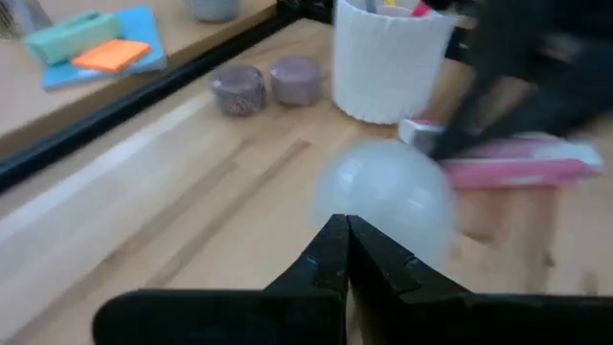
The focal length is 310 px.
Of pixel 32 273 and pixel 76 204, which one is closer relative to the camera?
pixel 32 273

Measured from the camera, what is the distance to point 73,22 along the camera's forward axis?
0.434 meters

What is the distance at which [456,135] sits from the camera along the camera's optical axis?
0.135 m

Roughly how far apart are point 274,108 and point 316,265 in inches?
12.77

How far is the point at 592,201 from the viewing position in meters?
0.284

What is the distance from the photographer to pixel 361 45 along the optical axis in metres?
0.293

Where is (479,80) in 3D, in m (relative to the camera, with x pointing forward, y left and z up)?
(0.126, -0.070, 0.039)

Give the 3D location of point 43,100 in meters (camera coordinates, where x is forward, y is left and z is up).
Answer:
(0.372, 0.322, 0.091)

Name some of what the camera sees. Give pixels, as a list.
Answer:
- globe (388, 195)

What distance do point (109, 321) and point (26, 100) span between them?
1.559 feet

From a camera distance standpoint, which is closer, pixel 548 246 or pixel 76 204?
pixel 548 246

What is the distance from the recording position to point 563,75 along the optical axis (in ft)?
0.382

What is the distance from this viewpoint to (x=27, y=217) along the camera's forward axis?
0.270m

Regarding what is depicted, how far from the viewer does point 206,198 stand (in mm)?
283

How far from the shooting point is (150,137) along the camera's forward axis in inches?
13.35

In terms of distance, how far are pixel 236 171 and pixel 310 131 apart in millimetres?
95

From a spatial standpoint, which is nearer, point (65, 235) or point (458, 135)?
point (458, 135)

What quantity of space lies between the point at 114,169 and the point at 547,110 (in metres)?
0.345
